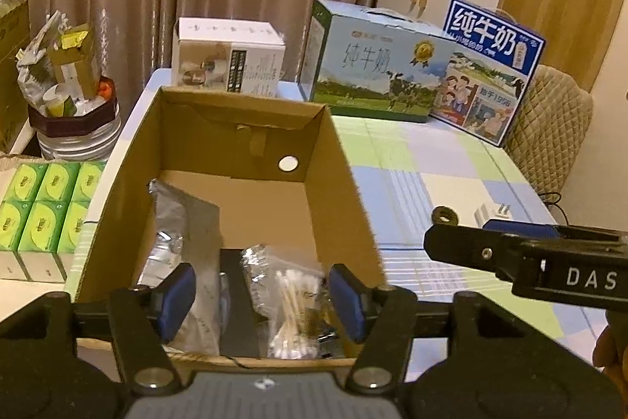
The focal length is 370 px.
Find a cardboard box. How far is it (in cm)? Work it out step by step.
Position in the image: (238, 56)
Edge pixels: (172, 48), (282, 61)
Size in the image = √((282 − 172)² + (61 − 48)²) = 111 px
Physical size ≈ 18.9 cm
Distance from the camera = focal length × physical size / size in the image = 370 × 18.9 / 111 = 63.0 cm
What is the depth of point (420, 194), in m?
0.564
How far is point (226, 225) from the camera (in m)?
0.455
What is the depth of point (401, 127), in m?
0.730
